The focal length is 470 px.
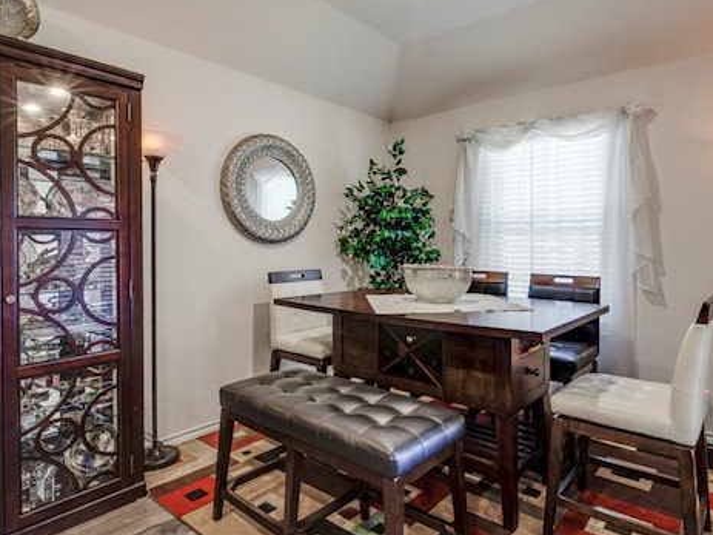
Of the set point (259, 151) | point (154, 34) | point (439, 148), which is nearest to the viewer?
point (154, 34)

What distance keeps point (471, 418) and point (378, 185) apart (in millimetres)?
2284

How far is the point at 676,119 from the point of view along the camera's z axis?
283cm

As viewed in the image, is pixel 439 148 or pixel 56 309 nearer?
pixel 56 309

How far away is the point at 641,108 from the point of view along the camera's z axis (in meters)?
2.91

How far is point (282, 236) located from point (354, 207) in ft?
2.85

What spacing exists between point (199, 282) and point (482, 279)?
195 cm

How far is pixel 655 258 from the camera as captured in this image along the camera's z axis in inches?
116

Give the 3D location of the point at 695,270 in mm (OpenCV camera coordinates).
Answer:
(2166, 21, 2794)

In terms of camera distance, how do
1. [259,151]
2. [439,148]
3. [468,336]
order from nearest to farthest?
[468,336], [259,151], [439,148]

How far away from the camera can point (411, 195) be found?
12.7 ft

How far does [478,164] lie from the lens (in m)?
3.84

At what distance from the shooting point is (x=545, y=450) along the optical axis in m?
2.31

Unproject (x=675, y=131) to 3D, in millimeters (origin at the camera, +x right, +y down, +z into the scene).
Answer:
(2081, -884, 2834)

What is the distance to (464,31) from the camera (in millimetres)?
3305

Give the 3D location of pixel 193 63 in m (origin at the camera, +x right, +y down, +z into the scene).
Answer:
(-1.03, -1.31, 3.09)

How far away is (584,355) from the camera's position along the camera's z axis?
8.47ft

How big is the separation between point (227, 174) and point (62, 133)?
1183mm

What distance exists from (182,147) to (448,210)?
86.6 inches

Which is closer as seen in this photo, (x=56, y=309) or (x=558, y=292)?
(x=56, y=309)

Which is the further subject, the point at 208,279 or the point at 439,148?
the point at 439,148

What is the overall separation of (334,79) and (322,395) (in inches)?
107

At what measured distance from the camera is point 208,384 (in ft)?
10.8
